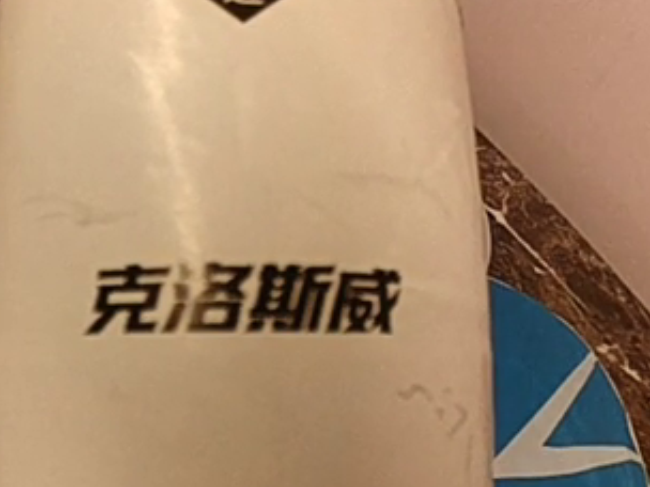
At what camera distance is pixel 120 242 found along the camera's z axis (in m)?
0.060

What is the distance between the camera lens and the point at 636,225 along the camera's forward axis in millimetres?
606

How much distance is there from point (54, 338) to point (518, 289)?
0.483 meters

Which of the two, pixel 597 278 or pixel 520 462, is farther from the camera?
pixel 597 278

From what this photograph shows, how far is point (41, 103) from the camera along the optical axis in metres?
0.065

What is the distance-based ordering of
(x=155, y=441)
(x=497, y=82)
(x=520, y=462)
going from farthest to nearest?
(x=497, y=82), (x=520, y=462), (x=155, y=441)

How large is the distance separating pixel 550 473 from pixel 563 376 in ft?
0.234

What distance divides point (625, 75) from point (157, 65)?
610 millimetres

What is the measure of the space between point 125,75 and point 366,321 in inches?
1.20

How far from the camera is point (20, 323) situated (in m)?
0.062

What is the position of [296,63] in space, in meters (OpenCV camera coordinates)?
(-0.002, -0.016, 0.065)

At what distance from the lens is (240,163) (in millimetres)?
62

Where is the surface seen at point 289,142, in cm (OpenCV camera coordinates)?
(-0.3, -0.9, 6.3)

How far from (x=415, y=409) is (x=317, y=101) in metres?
0.029

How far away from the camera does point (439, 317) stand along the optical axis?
0.225 ft

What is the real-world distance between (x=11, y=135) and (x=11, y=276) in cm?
1.4

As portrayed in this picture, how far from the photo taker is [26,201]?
0.064 m

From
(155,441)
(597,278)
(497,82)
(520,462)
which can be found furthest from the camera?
(497,82)

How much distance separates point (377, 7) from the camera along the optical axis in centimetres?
7.0

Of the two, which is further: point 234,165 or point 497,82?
point 497,82

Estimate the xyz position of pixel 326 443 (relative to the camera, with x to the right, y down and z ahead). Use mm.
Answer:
(0, 17, 60)

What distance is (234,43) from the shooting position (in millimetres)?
64

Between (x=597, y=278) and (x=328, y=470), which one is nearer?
(x=328, y=470)
